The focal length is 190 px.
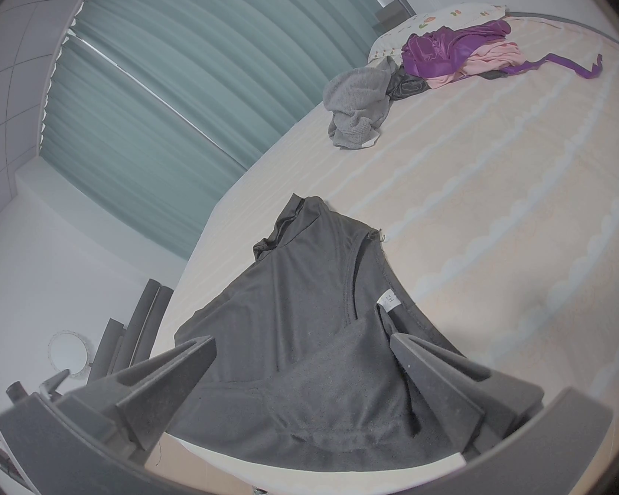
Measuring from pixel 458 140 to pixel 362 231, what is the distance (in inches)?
7.45

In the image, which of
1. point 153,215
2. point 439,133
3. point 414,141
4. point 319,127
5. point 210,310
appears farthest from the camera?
point 153,215

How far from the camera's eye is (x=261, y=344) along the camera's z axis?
250 millimetres

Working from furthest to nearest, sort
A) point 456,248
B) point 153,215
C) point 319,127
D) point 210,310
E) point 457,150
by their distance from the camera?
point 153,215 > point 319,127 > point 210,310 > point 457,150 > point 456,248

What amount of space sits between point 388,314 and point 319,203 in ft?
0.692

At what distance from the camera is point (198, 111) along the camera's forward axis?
115.4 centimetres

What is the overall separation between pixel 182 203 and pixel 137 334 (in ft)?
4.807

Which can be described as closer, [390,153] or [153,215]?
[390,153]

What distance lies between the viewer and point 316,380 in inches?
6.41

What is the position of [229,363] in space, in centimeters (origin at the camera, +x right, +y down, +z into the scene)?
(-13.0, 19.2, 27.3)

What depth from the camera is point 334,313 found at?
205 millimetres

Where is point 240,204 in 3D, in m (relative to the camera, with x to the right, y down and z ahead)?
(-0.296, -0.187, 0.789)

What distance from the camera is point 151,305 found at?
168.4cm

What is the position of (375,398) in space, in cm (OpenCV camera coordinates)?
(5.1, 11.4, 12.0)

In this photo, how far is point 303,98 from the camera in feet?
3.988

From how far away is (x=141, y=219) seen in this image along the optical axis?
69.15 inches

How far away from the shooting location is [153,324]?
159.6 centimetres

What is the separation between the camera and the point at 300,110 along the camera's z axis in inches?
50.09

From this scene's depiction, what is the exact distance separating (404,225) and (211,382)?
1.272ft

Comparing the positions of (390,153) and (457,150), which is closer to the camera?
(457,150)

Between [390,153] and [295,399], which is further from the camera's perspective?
[390,153]

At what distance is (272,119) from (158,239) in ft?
6.473

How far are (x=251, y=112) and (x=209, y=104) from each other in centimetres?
34.8
